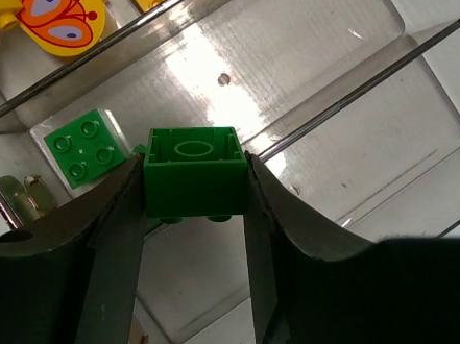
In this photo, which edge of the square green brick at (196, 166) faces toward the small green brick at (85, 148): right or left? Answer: left
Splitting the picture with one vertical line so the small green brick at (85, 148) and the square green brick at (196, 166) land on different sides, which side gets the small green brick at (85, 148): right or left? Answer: left
